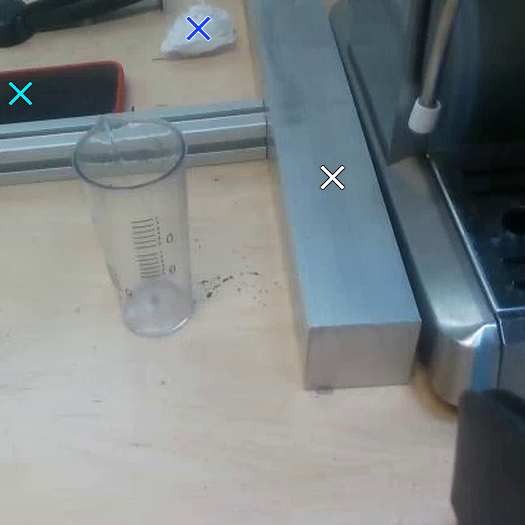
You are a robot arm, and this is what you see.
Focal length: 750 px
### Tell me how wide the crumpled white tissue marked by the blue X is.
2.0 inches.

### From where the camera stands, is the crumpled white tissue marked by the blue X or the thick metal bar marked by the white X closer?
The thick metal bar.

